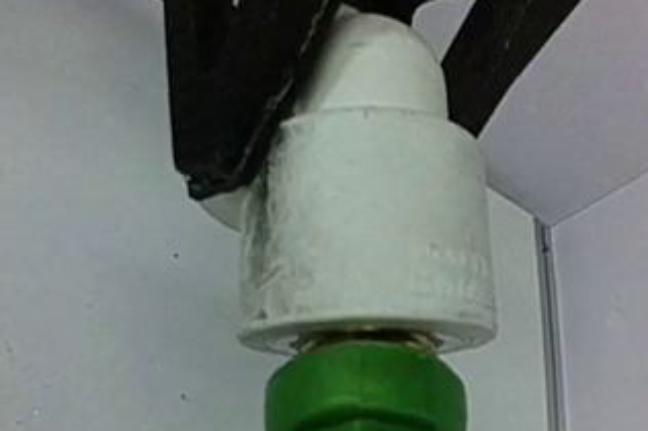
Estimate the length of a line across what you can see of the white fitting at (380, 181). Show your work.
Actual size ≈ 3.3 cm
Edges: (255, 183), (485, 180)
Size in pixels = √((485 - 255)² + (183 - 180)²) = 230 px
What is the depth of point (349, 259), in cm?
9.1
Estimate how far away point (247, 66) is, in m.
0.095
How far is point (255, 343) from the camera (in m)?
0.099
